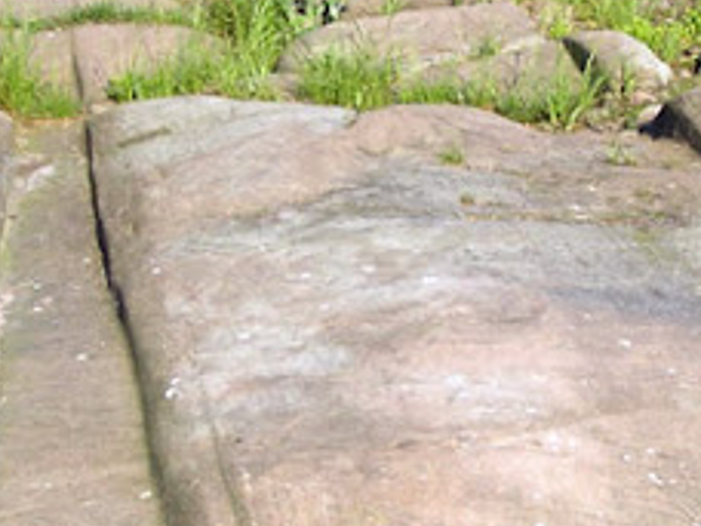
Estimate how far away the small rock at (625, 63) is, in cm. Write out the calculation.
Edges: (565, 36), (669, 87)
Real size ≈ 37.5 cm
Size in pixels = √((669 - 565)² + (87 - 36)²) = 116 px
Focal length ≈ 1710 px
Depth = focal length · real size / size in pixels = 1710 · 37.5 / 116 = 552.8 cm
